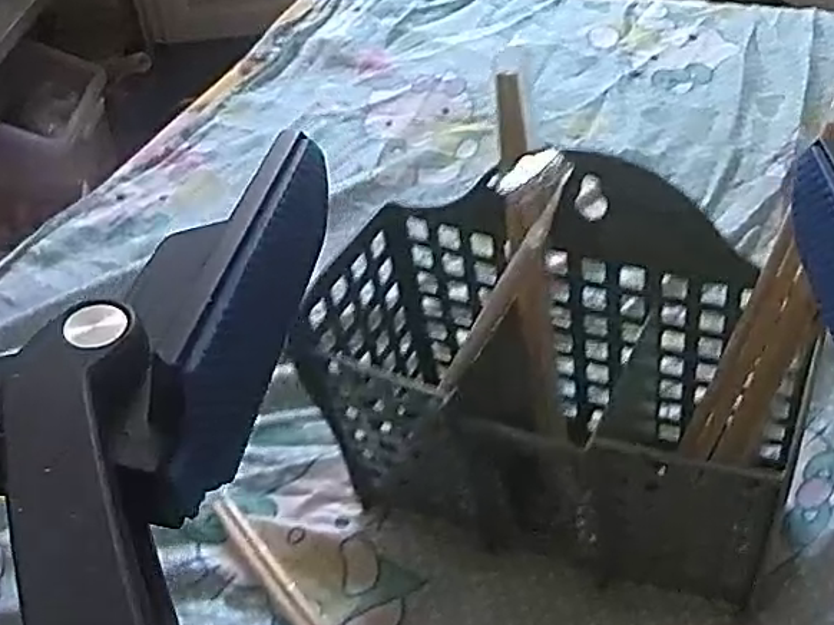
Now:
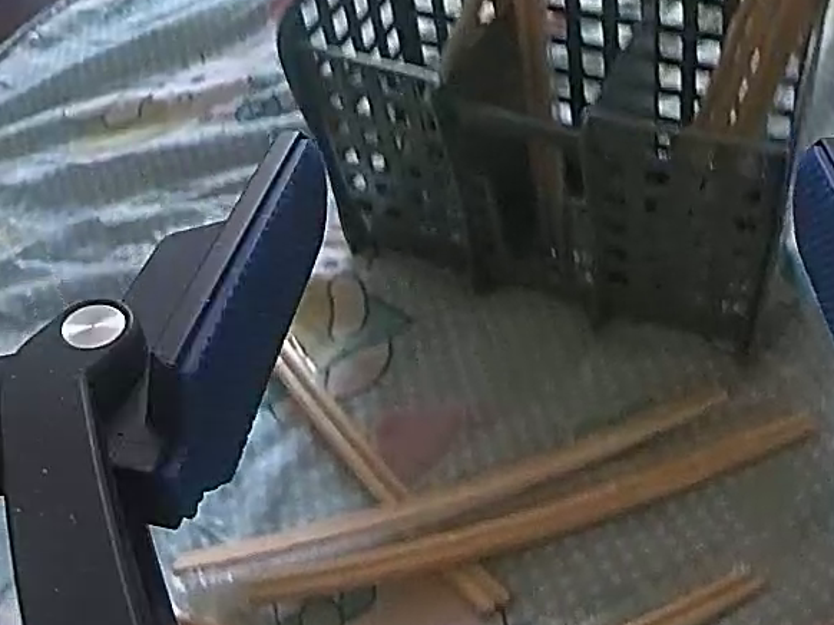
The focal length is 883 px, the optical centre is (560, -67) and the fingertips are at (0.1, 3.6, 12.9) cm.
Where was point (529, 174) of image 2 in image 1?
[535, 463]
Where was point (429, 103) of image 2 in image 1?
[438, 412]
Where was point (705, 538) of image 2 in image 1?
out of view
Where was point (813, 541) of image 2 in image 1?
out of view
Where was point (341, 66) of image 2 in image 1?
[352, 373]
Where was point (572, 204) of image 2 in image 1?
[577, 493]
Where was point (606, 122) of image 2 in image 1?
[609, 449]
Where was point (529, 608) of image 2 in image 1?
out of view
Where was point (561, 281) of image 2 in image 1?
[566, 546]
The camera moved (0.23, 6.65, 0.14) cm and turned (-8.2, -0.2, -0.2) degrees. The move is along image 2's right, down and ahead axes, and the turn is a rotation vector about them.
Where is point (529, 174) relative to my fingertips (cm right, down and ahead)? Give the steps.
In image 1: (535, 463)
Lens distortion: too large to triangulate
Depth ≈ 28.4 cm
Right of the camera ≈ -1.0 cm
Down from the camera ≈ 8.0 cm
From the fingertips = (right, down, depth) − fingertips = (-1.0, 8.0, 28.4) − (0.1, 3.6, 12.9) = (-1.1, 4.4, 15.5) cm
Would the fingertips close on that exact spot? no
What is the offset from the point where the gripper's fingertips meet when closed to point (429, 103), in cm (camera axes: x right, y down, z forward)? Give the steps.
In image 1: (438, 412)
Lens distortion: too large to triangulate
Depth ≈ 28.0 cm
Right of the camera = (x − centre x) × depth / focal length = (429 − 560) × 28.0 / 883 = -4.2 cm
Down from the camera = (y − centre y) × depth / focal length = (103 − (-67)) × 28.0 / 883 = 5.4 cm
From the fingertips = (right, down, depth) − fingertips = (-4.2, 5.4, 28.0) − (0.1, 3.6, 12.9) = (-4.3, 1.8, 15.1) cm
Would the fingertips close on that exact spot? no
